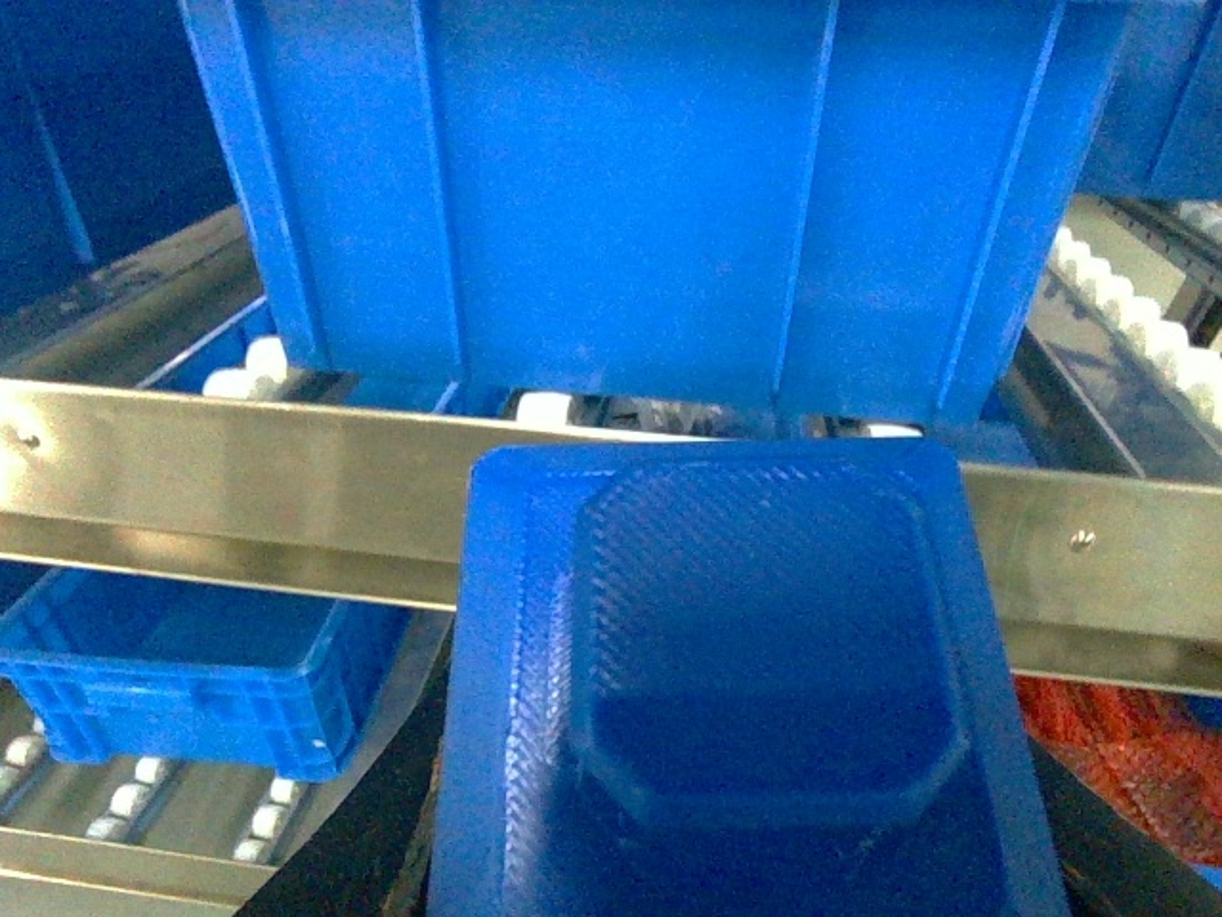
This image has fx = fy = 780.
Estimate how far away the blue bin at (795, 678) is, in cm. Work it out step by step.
Physical span ≈ 4.5 cm
Edges: (453, 678), (1009, 678)
Span in the image = 1009 − 453 = 556 px
Distance from the camera = focal length × physical span / span in the image = 780 × 4.5 / 556 = 6.3 cm
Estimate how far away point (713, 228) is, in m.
0.29
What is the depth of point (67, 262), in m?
0.42
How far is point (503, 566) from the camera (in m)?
0.07
